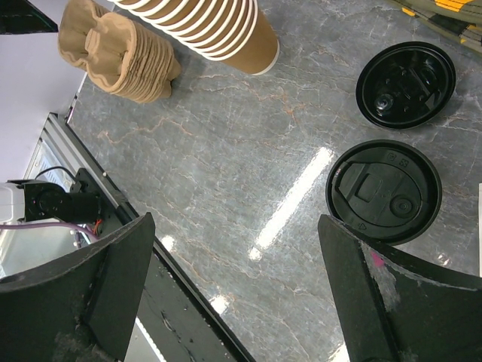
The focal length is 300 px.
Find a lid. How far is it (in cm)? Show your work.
Location: (405, 84)
Edge pixels: (384, 49), (426, 120)
Apparent span = √((426 - 384)² + (120 - 49)²) = 82 px
True span ≈ 8.7 cm
Distance = focal length × true span / apparent span = 300 × 8.7 / 82 = 31.8 cm
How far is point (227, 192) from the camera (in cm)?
43.7
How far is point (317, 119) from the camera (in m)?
0.369
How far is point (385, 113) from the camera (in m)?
0.320
